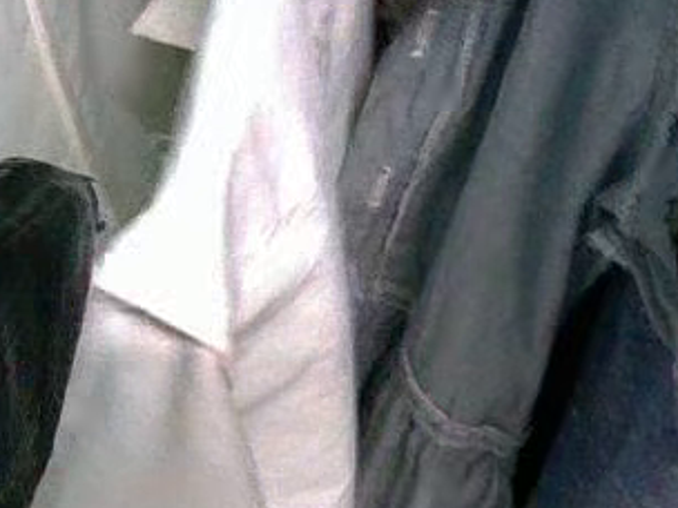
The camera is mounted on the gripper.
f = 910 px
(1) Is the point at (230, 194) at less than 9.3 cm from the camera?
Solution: No
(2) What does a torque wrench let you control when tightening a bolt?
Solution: The tightening torque applied
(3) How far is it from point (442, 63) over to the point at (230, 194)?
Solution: 13.8 cm
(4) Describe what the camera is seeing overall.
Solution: A close-up of several garments side by side, filling the frame. There's a pale one with a pointed collar near the middle, dark grey-blue ones with visible seams to the right, and something black at the left edge. The image is fairly blurry and the pale fabric is overexposed near the top.
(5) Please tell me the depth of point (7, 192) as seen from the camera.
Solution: 8.6 cm
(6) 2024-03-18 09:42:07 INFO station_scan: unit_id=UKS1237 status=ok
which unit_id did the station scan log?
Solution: UKS1237
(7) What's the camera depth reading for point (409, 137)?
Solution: 27.2 cm
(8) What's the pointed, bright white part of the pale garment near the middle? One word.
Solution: Collar
